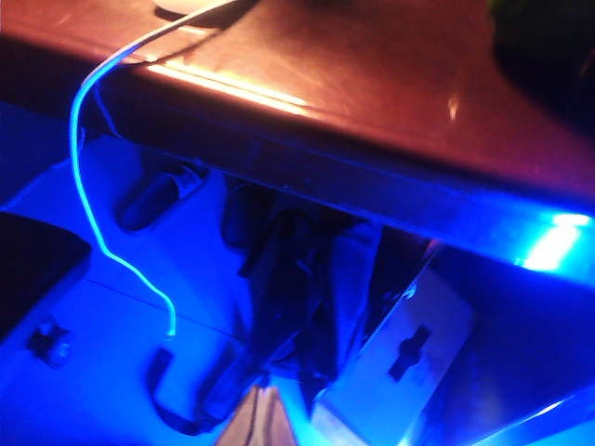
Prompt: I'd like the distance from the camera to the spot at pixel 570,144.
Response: 23.0 cm

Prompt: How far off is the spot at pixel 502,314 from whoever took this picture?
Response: 70.2 cm

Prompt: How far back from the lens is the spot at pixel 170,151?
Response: 28.3 cm

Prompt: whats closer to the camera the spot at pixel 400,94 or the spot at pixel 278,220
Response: The spot at pixel 400,94

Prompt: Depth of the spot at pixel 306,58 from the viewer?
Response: 26.4 cm

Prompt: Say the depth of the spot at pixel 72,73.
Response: 26.3 cm

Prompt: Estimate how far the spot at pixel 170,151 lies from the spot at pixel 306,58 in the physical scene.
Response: 10.8 cm

